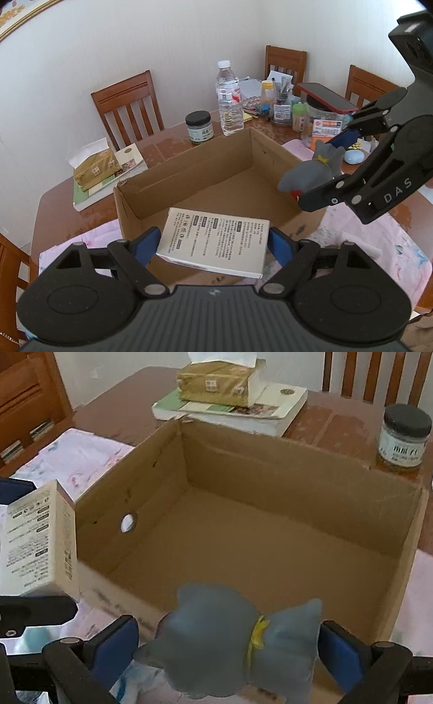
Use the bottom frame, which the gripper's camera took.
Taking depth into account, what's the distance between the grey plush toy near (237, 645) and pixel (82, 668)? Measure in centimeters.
6.2 cm
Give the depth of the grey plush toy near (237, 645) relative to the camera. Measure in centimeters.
12.5 cm
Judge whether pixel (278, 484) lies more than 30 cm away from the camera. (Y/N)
Y
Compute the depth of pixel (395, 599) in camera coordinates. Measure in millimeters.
226 mm
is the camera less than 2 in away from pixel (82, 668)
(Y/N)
N
